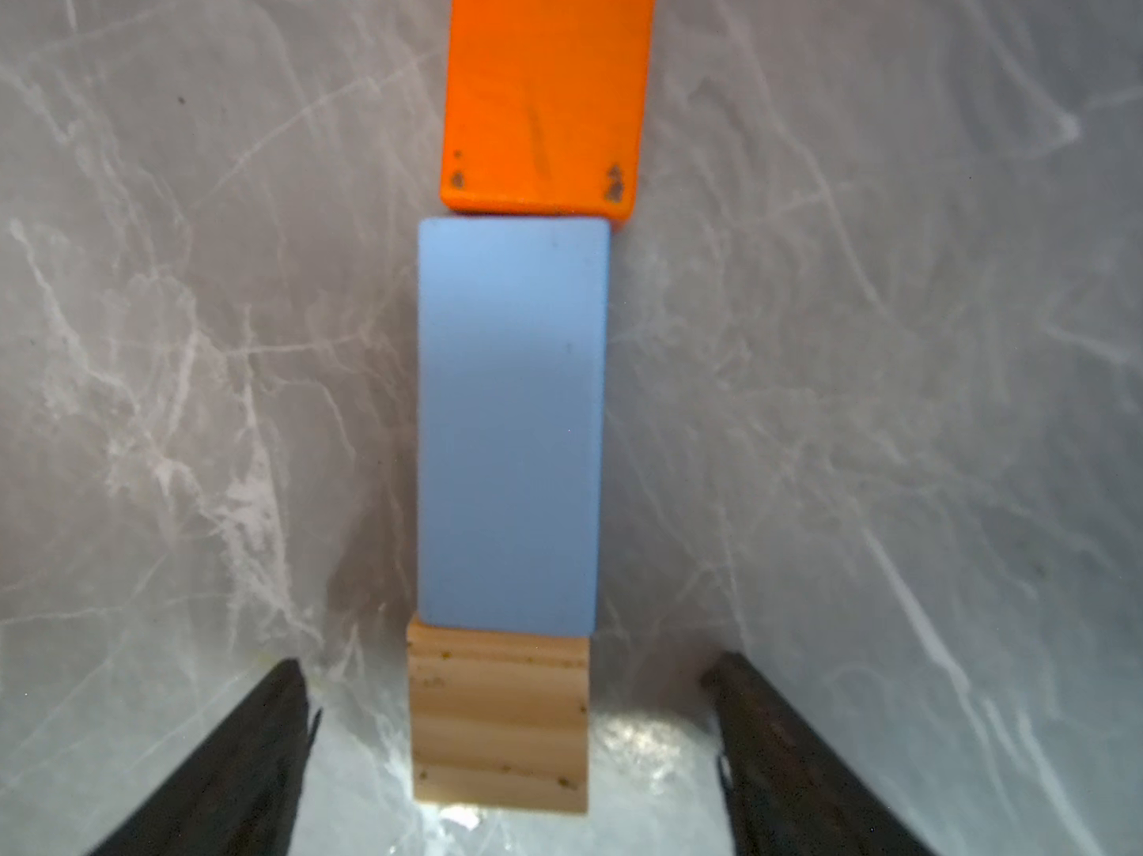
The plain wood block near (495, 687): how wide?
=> 2.9 cm
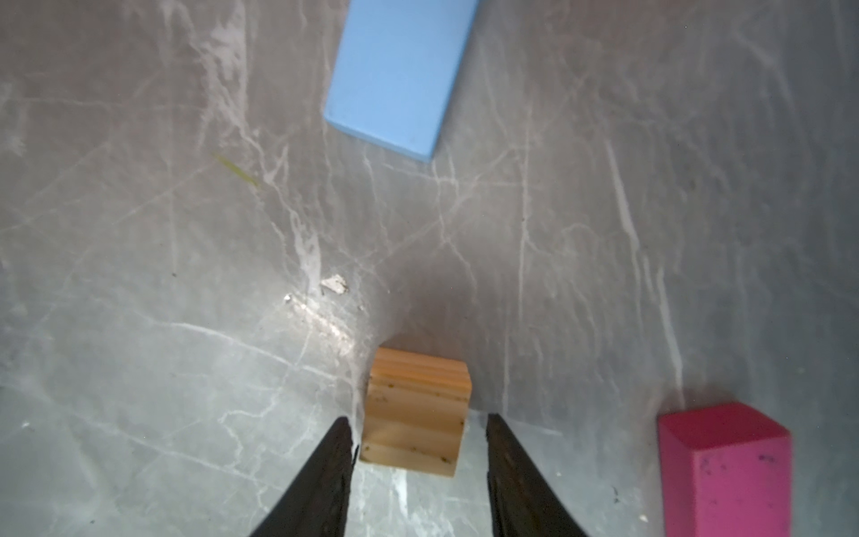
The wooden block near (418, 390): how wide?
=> 3.0 cm
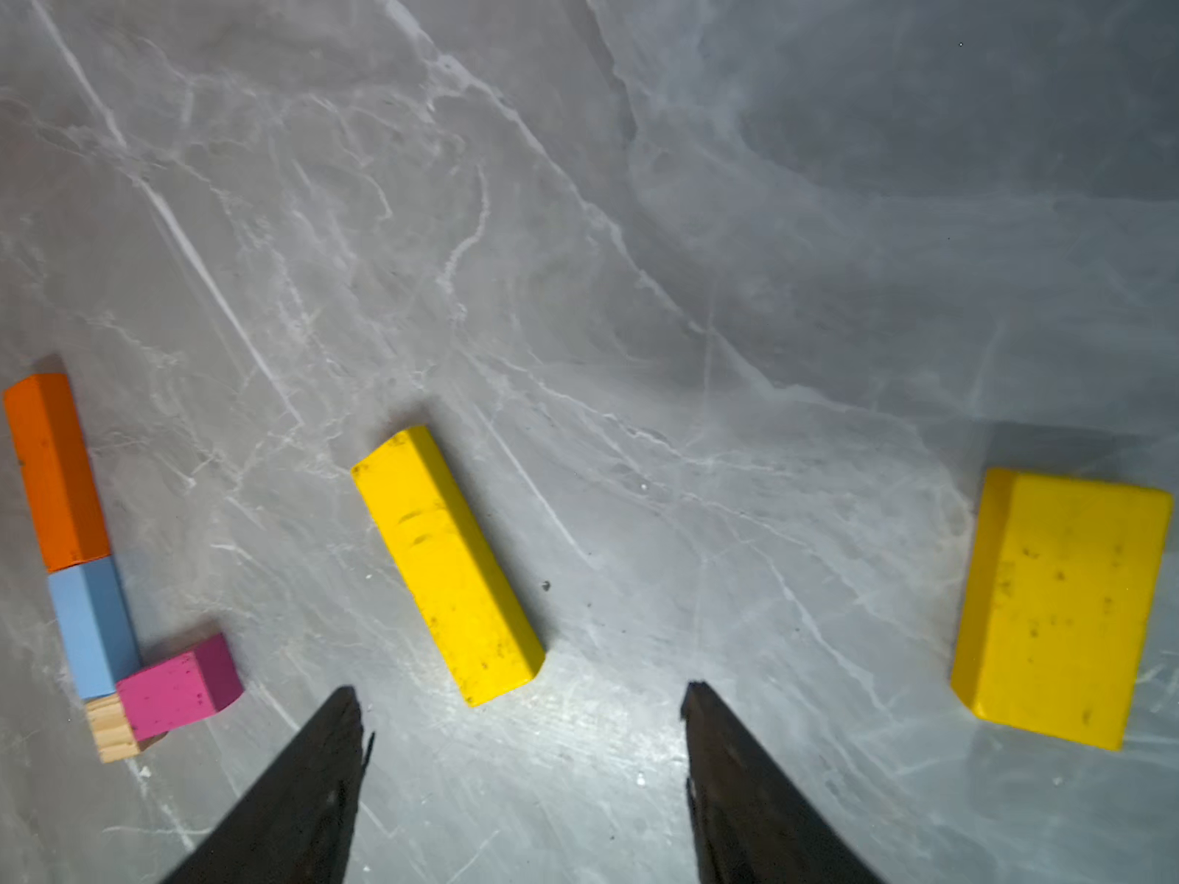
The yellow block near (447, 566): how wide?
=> 3.2 cm
